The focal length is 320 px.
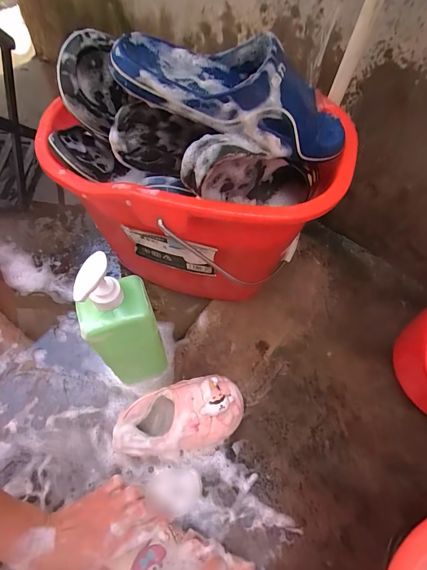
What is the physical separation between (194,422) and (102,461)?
0.15 metres

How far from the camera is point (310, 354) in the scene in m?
0.57

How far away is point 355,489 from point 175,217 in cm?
47.0

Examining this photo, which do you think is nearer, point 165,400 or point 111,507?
point 111,507

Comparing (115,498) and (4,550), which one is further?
(115,498)

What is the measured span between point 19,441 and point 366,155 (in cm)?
72.3

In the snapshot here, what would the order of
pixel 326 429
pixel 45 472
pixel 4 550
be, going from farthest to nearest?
pixel 326 429
pixel 45 472
pixel 4 550

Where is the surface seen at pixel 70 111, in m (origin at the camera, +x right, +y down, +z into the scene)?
(-0.178, -0.216, 0.399)

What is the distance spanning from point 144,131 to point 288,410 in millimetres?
460

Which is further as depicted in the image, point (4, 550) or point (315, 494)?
point (315, 494)

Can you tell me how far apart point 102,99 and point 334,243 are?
0.52 m

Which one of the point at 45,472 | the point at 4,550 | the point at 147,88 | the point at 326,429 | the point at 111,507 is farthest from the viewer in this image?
the point at 326,429

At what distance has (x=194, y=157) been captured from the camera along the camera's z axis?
328mm

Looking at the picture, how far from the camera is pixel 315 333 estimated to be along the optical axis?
1.954 feet

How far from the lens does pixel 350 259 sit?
2.249ft

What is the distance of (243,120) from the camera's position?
32.8cm

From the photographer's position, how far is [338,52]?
47.9 centimetres

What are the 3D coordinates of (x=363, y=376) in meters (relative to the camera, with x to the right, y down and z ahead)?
(0.262, 0.160, 0.562)

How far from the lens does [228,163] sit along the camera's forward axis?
0.34m

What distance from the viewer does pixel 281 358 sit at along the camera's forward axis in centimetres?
56.5

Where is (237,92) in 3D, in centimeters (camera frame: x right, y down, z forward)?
(2.4, -18.9, 31.8)

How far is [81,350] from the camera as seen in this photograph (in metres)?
0.56

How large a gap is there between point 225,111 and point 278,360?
402 mm
